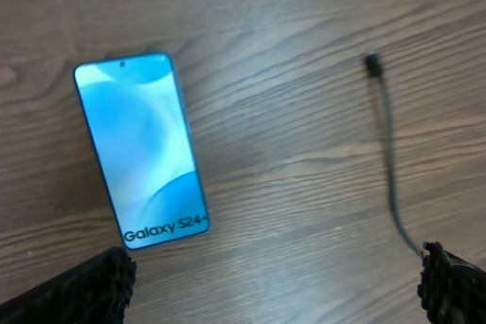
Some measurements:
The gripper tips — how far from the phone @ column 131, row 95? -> 0.206m.
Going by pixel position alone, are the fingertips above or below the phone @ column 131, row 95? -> Below.
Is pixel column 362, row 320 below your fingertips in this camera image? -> Yes.
